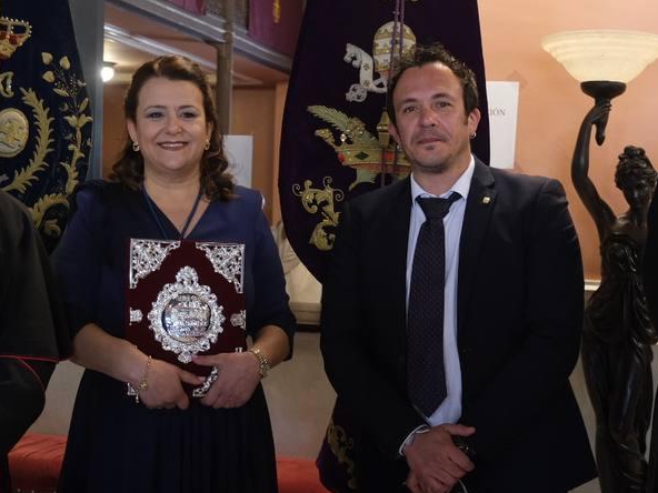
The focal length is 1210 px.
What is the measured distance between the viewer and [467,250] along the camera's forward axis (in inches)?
93.1

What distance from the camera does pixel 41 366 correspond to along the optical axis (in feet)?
7.40

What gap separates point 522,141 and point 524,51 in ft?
1.18

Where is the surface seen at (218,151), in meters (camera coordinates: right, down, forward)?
(-0.23, -0.20, 2.57)

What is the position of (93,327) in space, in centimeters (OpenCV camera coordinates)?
(-48, 16, 243)

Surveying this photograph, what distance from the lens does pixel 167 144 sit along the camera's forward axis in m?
2.44

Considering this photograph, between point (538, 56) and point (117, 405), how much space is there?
302cm

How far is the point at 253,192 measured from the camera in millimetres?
2624

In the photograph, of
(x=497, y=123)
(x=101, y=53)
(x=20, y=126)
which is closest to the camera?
(x=20, y=126)

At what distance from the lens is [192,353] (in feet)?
8.05

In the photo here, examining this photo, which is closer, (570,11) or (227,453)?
(227,453)

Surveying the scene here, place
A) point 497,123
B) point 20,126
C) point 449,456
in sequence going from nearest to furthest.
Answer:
1. point 449,456
2. point 20,126
3. point 497,123

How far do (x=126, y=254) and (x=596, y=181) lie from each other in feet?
9.38

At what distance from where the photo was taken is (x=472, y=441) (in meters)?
2.29

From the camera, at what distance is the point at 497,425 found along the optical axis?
2.27 metres

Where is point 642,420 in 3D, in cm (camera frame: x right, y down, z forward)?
(97, 54, 375)

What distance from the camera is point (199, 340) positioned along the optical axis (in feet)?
8.05

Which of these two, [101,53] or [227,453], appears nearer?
[227,453]

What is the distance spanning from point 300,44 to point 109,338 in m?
0.96

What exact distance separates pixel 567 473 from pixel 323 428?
2.04 metres

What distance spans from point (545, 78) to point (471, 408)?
2.88 metres

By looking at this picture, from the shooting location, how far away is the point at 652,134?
15.9 ft

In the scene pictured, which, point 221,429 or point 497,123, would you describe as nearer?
point 221,429
